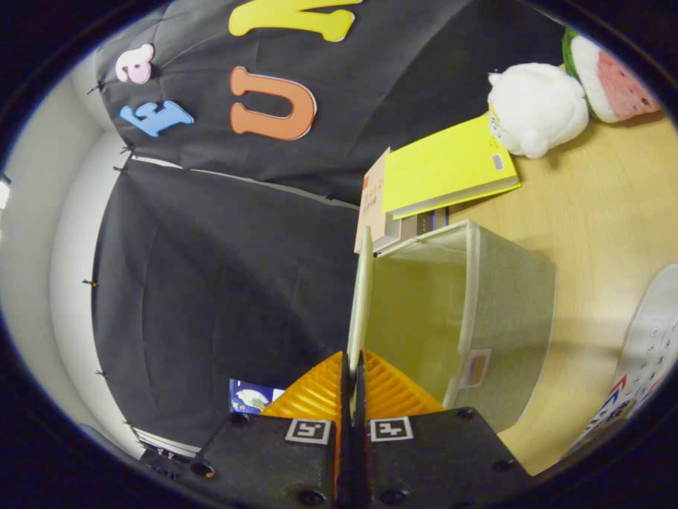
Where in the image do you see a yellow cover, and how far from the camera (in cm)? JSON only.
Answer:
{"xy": [447, 167], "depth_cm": 37.0}

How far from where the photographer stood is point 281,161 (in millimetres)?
819

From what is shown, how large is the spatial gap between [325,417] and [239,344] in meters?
0.960

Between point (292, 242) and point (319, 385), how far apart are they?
0.893 metres

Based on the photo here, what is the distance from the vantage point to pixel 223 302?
34.47 inches

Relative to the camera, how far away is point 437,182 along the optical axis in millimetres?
380

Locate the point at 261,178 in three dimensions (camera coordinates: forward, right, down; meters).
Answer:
(0.935, -0.330, -0.366)

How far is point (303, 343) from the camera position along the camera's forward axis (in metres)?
0.935

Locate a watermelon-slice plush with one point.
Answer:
[615, 79]

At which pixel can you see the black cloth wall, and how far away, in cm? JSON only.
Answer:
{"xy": [226, 278], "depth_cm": 89.2}

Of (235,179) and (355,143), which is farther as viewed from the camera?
(235,179)

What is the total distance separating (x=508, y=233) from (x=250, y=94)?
744 millimetres

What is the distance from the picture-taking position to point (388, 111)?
1.674 feet

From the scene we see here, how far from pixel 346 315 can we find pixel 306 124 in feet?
2.741

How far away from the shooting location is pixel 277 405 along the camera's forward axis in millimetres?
80

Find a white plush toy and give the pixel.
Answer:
[533, 109]

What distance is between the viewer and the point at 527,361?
0.525 feet

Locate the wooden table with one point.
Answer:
(615, 203)

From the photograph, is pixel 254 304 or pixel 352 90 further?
pixel 254 304

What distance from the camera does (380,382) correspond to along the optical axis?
10.0cm

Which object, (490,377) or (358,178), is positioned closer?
(490,377)

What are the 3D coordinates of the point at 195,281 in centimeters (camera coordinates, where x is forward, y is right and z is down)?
(85.6, -58.8, 12.3)

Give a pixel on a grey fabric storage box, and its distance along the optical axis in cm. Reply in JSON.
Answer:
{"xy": [511, 309], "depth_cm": 15.9}
